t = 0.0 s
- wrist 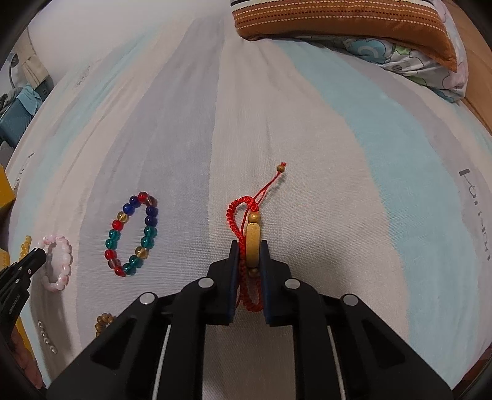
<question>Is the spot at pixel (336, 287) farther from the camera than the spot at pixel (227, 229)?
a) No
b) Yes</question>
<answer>a) No</answer>
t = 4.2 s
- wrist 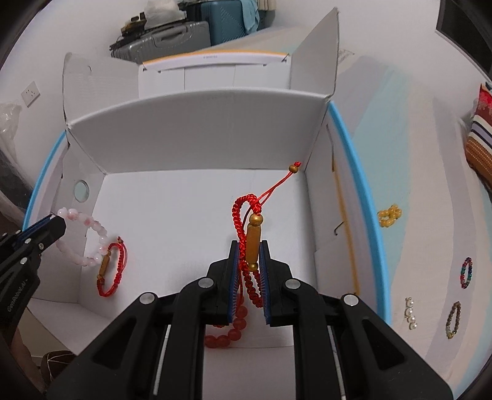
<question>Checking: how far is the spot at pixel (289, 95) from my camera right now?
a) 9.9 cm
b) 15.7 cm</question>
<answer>b) 15.7 cm</answer>
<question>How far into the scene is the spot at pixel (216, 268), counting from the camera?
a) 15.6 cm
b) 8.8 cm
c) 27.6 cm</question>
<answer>b) 8.8 cm</answer>
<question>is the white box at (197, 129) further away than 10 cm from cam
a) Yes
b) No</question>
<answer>a) Yes</answer>
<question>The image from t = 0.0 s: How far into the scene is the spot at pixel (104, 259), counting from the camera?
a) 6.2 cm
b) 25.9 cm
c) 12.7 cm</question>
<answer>c) 12.7 cm</answer>
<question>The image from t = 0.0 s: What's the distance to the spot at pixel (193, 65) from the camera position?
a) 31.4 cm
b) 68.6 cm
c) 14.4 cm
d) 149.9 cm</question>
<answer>a) 31.4 cm</answer>
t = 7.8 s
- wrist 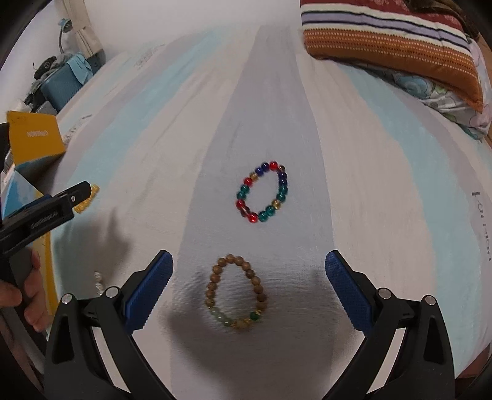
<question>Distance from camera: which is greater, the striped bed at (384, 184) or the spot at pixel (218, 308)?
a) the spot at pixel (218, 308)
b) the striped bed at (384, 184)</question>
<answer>b) the striped bed at (384, 184)</answer>
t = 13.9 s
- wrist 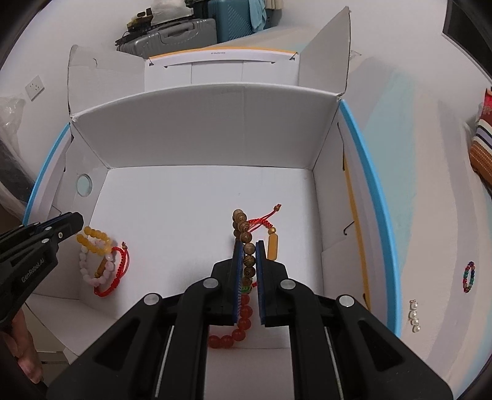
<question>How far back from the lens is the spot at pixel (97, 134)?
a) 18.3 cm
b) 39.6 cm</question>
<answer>a) 18.3 cm</answer>
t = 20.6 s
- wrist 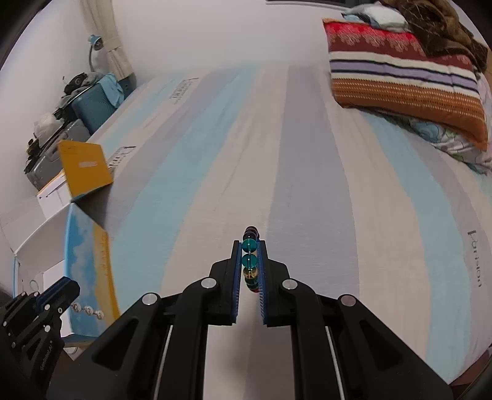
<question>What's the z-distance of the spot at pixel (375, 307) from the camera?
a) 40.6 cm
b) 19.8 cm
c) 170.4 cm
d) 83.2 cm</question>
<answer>b) 19.8 cm</answer>
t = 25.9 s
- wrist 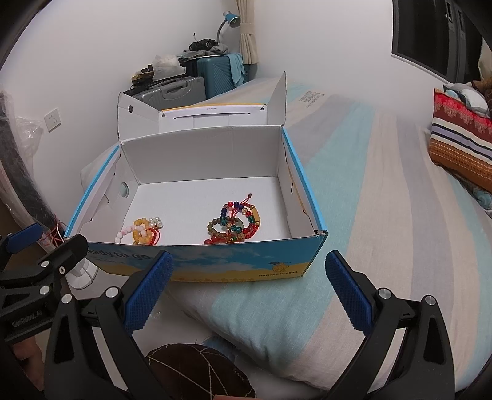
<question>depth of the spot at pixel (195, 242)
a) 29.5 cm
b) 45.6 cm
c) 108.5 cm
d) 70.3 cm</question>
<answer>a) 29.5 cm</answer>
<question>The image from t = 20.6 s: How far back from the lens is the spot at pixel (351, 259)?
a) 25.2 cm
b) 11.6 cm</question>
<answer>a) 25.2 cm</answer>
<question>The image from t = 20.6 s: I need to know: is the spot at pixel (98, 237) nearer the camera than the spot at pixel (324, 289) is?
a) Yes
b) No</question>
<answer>b) No</answer>
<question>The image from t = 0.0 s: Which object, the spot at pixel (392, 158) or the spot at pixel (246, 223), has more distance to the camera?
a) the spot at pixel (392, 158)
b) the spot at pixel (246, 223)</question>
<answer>a) the spot at pixel (392, 158)</answer>
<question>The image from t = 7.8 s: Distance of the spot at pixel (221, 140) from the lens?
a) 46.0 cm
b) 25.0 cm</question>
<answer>b) 25.0 cm</answer>
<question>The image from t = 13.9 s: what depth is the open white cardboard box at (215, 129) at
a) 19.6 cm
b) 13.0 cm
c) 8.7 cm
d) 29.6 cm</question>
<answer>a) 19.6 cm</answer>
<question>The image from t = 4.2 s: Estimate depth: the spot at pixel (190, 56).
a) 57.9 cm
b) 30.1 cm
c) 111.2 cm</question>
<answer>b) 30.1 cm</answer>
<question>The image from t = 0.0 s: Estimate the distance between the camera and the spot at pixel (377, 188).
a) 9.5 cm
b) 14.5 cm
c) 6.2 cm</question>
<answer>b) 14.5 cm</answer>
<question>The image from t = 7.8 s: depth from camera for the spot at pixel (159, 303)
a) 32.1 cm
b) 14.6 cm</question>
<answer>b) 14.6 cm</answer>
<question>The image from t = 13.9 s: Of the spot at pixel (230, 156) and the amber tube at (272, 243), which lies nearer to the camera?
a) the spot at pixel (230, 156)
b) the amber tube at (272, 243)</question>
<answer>b) the amber tube at (272, 243)</answer>
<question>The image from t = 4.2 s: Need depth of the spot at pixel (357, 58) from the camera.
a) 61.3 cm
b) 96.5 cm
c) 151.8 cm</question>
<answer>a) 61.3 cm</answer>
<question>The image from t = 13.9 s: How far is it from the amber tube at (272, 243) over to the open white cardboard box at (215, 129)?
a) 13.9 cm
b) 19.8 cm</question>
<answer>a) 13.9 cm</answer>
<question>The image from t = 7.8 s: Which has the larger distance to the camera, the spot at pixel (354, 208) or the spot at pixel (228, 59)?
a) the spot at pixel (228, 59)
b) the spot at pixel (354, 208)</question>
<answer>a) the spot at pixel (228, 59)</answer>
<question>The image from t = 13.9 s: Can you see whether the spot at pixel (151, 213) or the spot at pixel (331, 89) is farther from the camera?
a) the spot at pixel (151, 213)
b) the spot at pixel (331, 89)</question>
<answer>a) the spot at pixel (151, 213)</answer>
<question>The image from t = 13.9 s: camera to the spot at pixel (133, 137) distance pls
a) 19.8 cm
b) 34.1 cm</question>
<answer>a) 19.8 cm</answer>
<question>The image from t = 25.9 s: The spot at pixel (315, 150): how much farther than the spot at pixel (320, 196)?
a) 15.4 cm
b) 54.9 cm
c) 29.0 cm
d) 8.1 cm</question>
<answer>a) 15.4 cm</answer>
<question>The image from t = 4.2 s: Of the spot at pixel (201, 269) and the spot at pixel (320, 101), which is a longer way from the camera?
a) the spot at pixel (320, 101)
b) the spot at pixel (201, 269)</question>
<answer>b) the spot at pixel (201, 269)</answer>
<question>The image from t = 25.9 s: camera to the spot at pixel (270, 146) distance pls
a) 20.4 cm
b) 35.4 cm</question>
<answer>b) 35.4 cm</answer>
